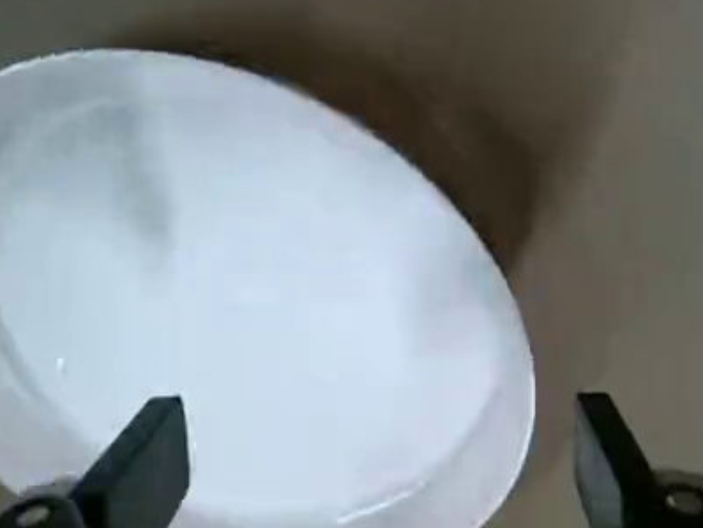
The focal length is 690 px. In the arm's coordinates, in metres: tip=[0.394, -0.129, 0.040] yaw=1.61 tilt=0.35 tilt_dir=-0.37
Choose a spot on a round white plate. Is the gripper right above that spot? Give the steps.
Round white plate: at (110, 230)
Spot straight below the gripper: (412, 304)
Gap right in the image ≈ -0.087 m
Gap up in the image ≈ 0.017 m
Image right, in the arm's axes = (cos(yaw), sin(yaw)) = (cos(1.61), sin(1.61)) = (-0.039, 0.999)
Image up, in the arm's axes = (-sin(yaw), cos(yaw)) = (-0.999, -0.039)
Move = gap right · image right + gap up · image up = -0.087 · (-0.039, 0.999) + 0.017 · (-0.999, -0.039) = (-0.014, -0.088) m
Target = tip + move = (0.394, -0.129) + (-0.014, -0.088) = (0.380, -0.217) m
Distance to move = √((-0.014)² + (-0.088)²) = 0.089 m
Lined up (within 0.02 m)? 0.089 ≥ 0.02, so no
